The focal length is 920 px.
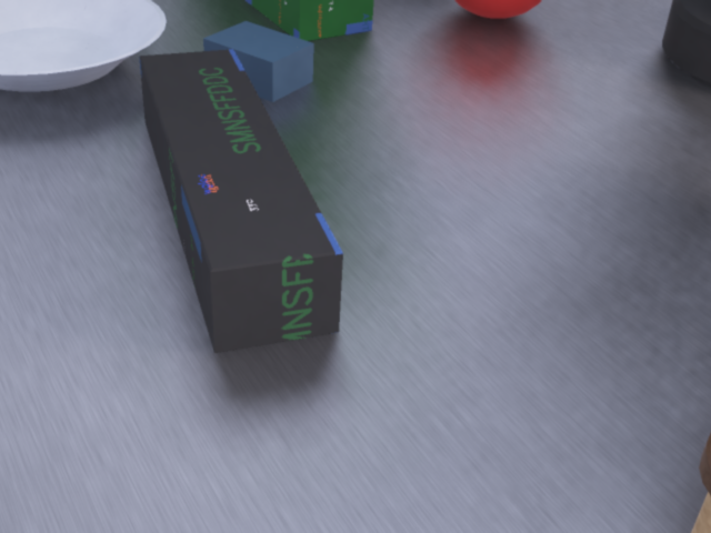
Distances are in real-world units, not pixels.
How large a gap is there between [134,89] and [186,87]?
0.310ft

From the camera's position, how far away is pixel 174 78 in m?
0.439

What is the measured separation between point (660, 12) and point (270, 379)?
0.478 metres

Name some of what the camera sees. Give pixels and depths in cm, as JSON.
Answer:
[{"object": "block", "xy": [267, 58], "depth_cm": 50.1}, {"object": "plate", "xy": [30, 39], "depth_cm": 55.2}, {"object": "box", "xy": [239, 204], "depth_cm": 35.0}]

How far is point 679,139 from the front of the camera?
50.0 centimetres

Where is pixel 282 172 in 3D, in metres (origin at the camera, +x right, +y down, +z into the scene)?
(-0.029, -0.038, 0.371)

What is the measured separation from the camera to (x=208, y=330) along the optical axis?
0.344m

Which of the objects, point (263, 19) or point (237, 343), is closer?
point (237, 343)

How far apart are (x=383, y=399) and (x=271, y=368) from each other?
1.68 inches

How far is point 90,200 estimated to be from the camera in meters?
0.418

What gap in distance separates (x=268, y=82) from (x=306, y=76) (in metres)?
0.031

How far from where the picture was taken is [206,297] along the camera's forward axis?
0.336 m

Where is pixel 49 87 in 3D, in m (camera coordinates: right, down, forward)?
(-0.166, -0.097, 0.501)

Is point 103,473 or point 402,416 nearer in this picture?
point 103,473

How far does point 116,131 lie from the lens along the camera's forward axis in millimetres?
472

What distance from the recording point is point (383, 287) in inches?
14.79

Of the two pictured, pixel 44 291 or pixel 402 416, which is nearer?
pixel 402 416

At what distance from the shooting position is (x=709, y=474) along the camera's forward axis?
0.217 m
